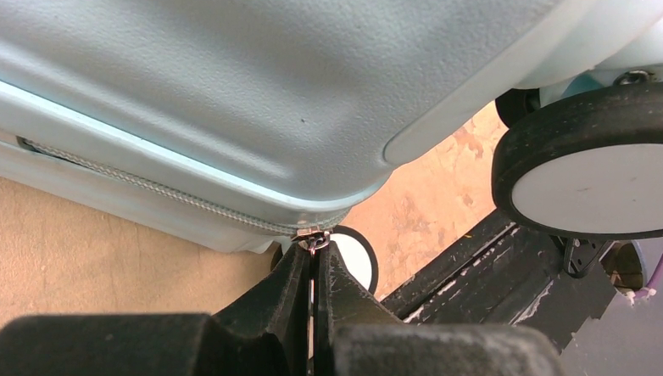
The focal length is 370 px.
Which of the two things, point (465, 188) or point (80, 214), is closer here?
point (80, 214)

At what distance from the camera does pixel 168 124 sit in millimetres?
91

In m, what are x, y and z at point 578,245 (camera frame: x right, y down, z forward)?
(0.263, 0.061, 0.381)

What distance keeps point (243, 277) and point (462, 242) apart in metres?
0.198

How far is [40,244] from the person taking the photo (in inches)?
7.48

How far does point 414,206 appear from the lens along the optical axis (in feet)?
1.033

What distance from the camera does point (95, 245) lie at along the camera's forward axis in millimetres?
201

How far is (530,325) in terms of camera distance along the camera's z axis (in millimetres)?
320

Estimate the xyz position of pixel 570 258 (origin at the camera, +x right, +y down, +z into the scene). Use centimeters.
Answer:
(24.7, 7.3, 37.0)

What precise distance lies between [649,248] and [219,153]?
570 millimetres

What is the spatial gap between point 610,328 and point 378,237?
0.284 m

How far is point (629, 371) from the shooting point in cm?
36.1

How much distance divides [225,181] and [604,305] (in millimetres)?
440

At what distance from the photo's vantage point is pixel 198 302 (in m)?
0.215

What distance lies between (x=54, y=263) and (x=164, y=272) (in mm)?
54

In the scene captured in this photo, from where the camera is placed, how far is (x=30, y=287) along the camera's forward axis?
182mm

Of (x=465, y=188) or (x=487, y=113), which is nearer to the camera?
(x=465, y=188)

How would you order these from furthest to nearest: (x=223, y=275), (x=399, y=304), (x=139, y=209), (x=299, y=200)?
(x=399, y=304)
(x=223, y=275)
(x=139, y=209)
(x=299, y=200)

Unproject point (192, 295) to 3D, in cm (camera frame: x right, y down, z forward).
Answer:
(-8.2, 6.3, 21.5)

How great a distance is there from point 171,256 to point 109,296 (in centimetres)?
3.7

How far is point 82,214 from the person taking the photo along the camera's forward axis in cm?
20.3

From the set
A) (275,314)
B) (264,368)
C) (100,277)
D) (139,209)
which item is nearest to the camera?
(264,368)
